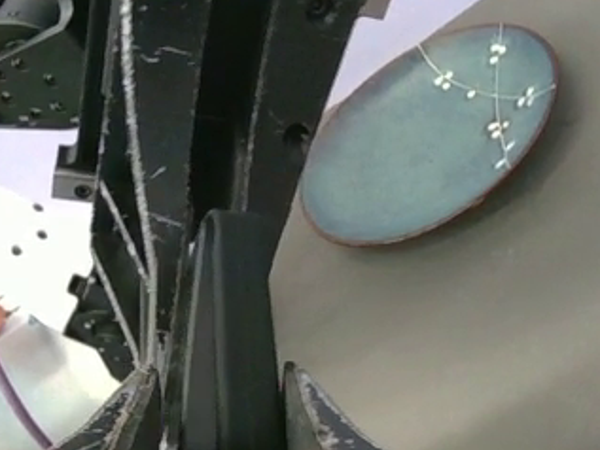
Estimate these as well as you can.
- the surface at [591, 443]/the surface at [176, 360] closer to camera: the surface at [176, 360]
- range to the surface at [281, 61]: 19.0 centimetres
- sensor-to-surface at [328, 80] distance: 19.5 centimetres
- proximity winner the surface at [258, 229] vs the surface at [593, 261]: the surface at [258, 229]
